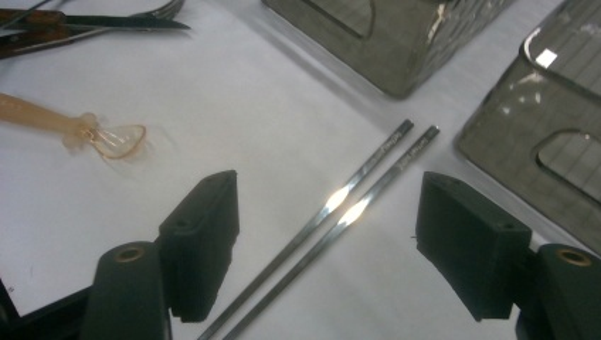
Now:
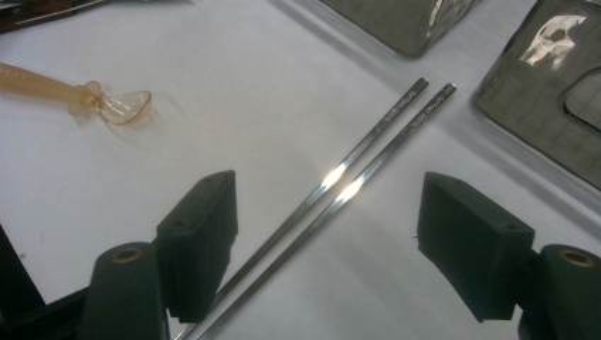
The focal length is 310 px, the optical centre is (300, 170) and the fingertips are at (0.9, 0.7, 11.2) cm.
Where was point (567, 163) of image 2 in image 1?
[541, 207]
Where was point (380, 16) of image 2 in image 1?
[369, 57]
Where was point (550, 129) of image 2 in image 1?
[525, 175]
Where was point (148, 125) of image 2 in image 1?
[142, 158]
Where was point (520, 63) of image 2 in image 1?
[499, 111]
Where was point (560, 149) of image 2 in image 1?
[534, 194]
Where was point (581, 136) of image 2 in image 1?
[553, 185]
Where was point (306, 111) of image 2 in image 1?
[297, 147]
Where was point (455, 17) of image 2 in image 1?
[440, 62]
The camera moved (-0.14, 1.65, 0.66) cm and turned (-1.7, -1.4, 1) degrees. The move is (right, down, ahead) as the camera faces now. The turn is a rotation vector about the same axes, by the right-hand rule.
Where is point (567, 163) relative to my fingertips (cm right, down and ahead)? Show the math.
In image 1: (541, 207)
Lens distortion: small
With the camera's turn undone = (541, 207) rotated by (1.7, 1.4, -1) degrees = (553, 194)
Shift in y = 194 - 163 = 31 px
Pixels from centre = 194 - 170 = 24 px
Depth = (focal length * move down - pixels from centre * move ahead) / shift = (310 * 1.65 - 24 * 0.66) / 31 = (511.5 - 15.84) / 31 = 495.66 / 31 = 16.0 cm
Right of the camera ~ 14.0 cm
Down from the camera ~ -0.3 cm
From the fingertips = (right, down, depth) - fingertips = (14.0, -0.3, 16.0) - (0.9, 0.7, 11.2) = (13.1, -1.0, 4.8) cm
Is that point where the fingertips would close? no
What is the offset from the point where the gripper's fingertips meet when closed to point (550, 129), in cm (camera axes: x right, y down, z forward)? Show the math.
In image 1: (525, 175)
Lens distortion: small
With the camera's turn undone = (525, 175) rotated by (1.7, 1.4, -1) degrees = (537, 162)
Shift in y = 162 - 129 = 33 px
Pixels from centre = 162 - 170 = -8 px
Depth = (focal length * move down - pixels from centre * move ahead) / shift = (310 * 1.65 - (-8) * 0.66) / 33 = (511.5 - (-5.28)) / 33 = 516.78 / 33 = 15.7 cm
Right of the camera ~ 12.9 cm
Down from the camera ~ -2.1 cm
From the fingertips = (right, down, depth) - fingertips = (12.9, -2.1, 15.7) - (0.9, 0.7, 11.2) = (12.0, -2.8, 4.5) cm
Is that point where the fingertips would close? no
